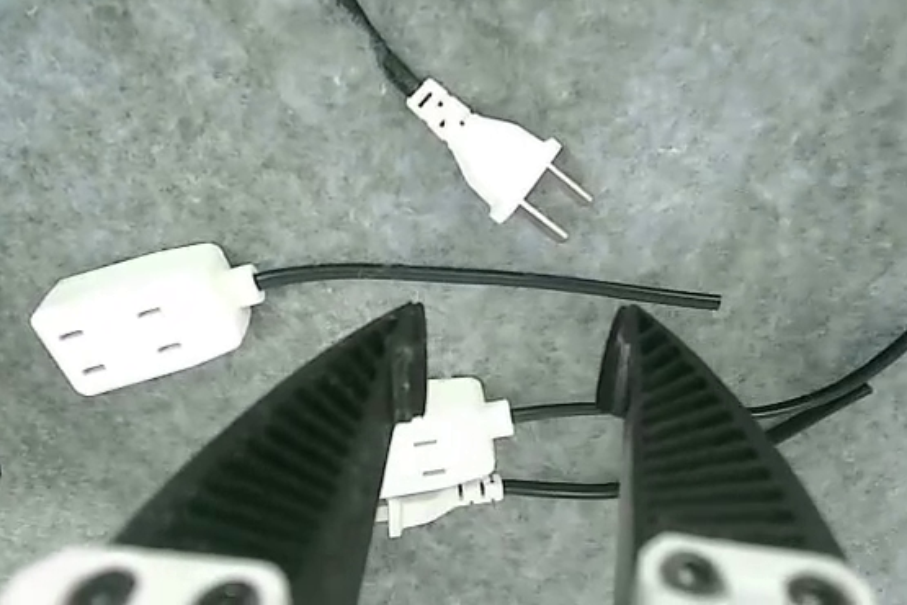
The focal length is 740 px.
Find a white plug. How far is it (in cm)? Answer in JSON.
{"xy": [156, 314], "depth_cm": 19.4}
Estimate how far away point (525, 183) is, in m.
0.181
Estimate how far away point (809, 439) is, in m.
0.238
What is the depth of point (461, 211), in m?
0.202
